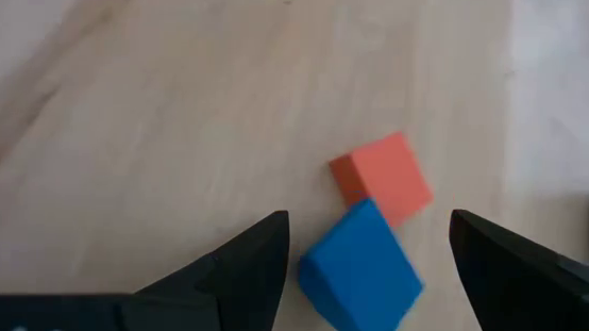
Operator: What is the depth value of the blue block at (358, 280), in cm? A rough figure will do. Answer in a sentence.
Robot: From where the picture was taken, the blue block at (358, 280) is about 10 centimeters away.
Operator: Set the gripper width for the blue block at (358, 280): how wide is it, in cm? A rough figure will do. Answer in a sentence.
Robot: A grasp on the blue block at (358, 280) requires a jaw opening of about 4 centimeters.
